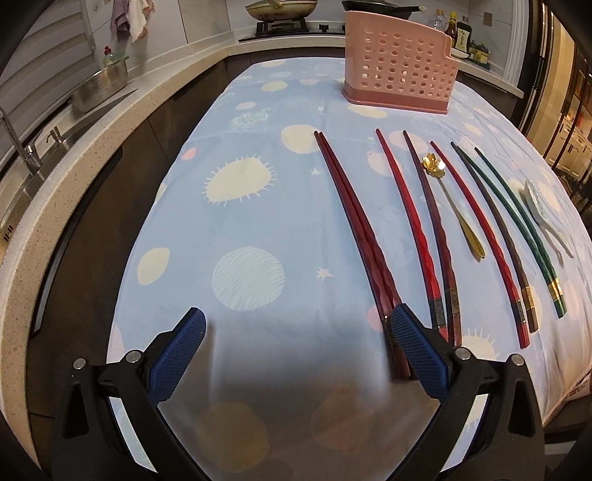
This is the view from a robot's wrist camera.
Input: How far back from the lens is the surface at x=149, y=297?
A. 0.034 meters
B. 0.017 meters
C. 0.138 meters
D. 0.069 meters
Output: C
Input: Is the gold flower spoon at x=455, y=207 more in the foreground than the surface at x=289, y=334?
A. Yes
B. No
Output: B
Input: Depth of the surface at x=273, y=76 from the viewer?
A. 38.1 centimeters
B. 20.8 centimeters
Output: A
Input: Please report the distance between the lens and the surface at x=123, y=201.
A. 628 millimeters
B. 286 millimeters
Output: B
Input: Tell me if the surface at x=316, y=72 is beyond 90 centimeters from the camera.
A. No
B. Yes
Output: A
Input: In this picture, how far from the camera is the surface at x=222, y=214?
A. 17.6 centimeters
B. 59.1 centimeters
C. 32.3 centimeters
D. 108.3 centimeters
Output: A
